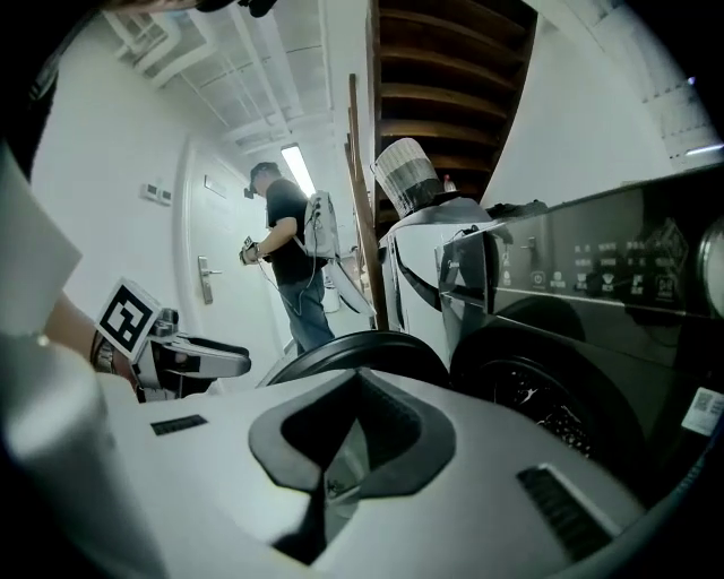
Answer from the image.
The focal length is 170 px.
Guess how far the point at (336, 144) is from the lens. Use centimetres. 179.5
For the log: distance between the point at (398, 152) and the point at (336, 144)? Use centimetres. 151.9
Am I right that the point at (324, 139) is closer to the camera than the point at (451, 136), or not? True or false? false
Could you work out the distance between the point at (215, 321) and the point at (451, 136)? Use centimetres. 230.9
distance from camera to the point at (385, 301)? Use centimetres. 177.2
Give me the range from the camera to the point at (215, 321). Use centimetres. 101.4
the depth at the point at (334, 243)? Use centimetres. 93.7
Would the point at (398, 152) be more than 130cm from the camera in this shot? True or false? false
